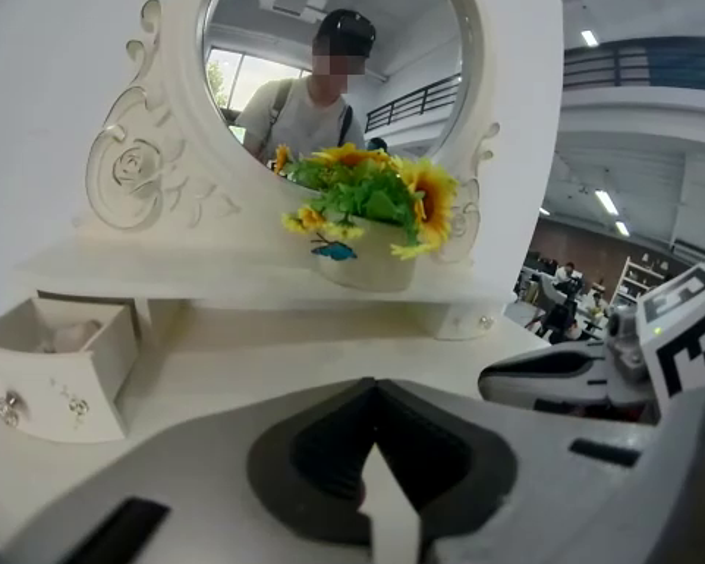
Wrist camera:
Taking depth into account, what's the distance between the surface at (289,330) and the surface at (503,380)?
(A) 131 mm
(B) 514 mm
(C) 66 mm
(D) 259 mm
(D) 259 mm
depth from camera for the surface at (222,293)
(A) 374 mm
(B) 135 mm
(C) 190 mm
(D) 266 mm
(C) 190 mm
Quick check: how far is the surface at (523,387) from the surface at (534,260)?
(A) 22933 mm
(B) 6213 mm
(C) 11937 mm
(B) 6213 mm
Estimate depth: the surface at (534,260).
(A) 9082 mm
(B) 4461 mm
(B) 4461 mm
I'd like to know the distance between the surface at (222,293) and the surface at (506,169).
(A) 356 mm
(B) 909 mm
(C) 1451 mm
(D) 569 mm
(D) 569 mm
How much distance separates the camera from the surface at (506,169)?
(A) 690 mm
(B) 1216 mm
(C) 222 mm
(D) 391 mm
(D) 391 mm
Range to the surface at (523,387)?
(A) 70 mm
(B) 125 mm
(B) 125 mm
